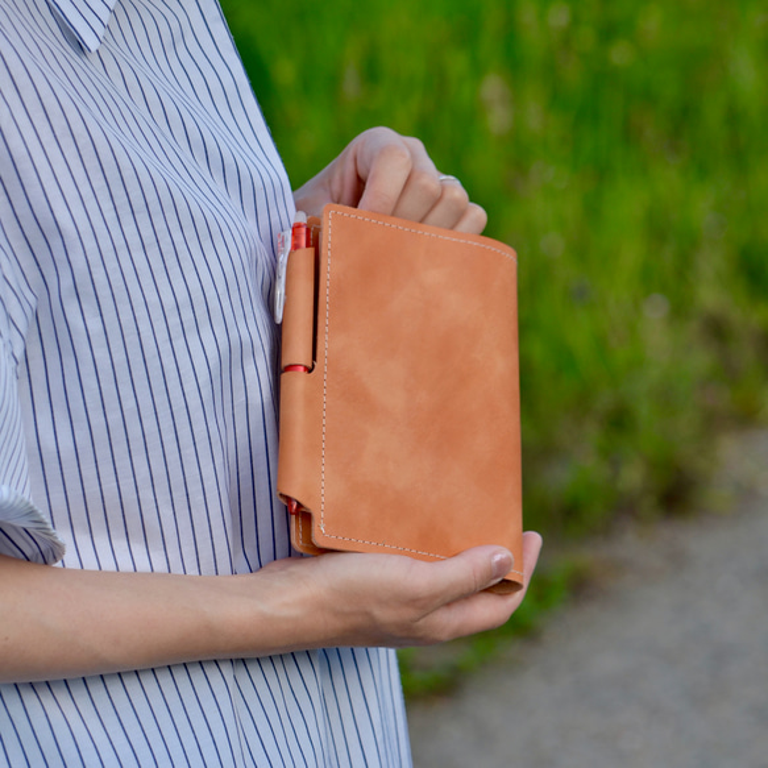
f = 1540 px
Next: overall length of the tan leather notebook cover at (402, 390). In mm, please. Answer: 158 millimetres
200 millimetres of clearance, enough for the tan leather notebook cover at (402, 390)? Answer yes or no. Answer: yes
